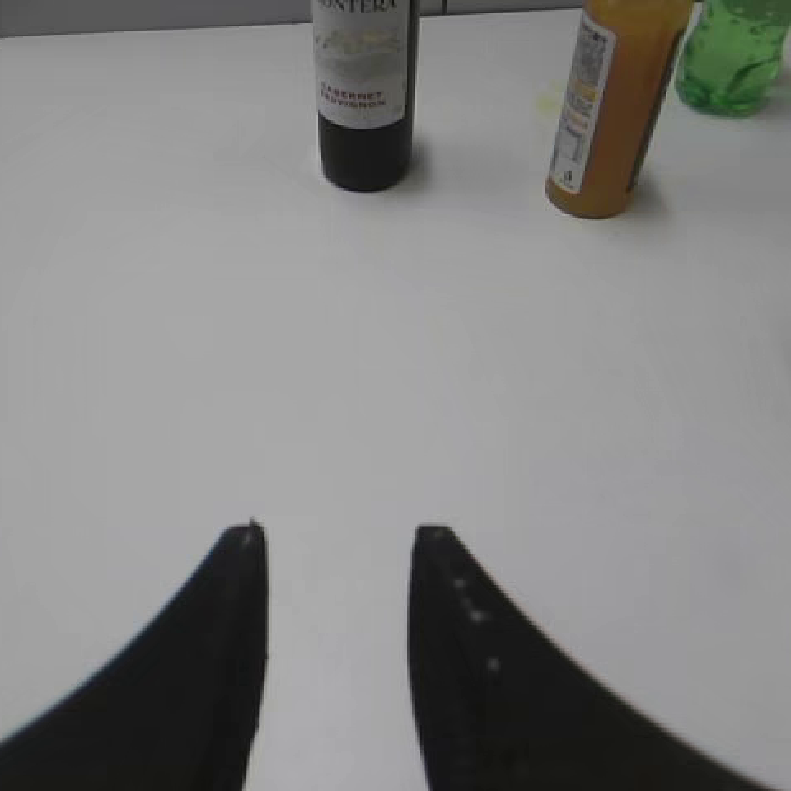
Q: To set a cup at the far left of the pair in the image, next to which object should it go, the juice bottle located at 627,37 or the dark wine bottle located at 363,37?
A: The dark wine bottle.
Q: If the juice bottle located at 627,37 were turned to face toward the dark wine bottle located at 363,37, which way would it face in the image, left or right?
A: Left.
